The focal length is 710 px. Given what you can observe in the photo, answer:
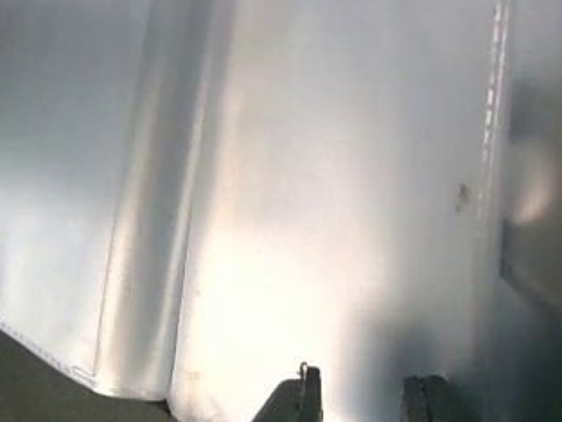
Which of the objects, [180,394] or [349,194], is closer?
[349,194]

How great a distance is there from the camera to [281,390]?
0.089 m

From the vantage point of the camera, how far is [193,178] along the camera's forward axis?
0.396 feet

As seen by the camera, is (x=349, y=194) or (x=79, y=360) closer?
(x=349, y=194)

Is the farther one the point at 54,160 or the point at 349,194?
the point at 54,160

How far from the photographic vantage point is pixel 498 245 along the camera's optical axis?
0.277 ft

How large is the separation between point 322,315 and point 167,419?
52 mm

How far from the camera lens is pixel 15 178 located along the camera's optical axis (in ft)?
0.461

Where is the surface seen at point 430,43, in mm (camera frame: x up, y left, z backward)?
(21, -19, -86)

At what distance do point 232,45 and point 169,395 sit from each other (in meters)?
0.065

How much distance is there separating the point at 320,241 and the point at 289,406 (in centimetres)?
2.7

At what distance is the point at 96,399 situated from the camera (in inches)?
6.10

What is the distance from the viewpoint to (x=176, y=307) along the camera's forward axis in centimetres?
12.8

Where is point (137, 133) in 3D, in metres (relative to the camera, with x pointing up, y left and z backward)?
(0.014, 0.025, -0.126)

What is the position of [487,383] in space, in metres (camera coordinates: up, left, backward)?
(-0.022, -0.026, -0.087)

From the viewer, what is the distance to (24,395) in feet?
0.566

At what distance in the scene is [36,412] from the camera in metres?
0.169

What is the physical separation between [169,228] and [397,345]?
48 mm

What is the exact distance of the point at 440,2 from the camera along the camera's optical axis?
8.5 cm

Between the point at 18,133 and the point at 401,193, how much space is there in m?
0.082
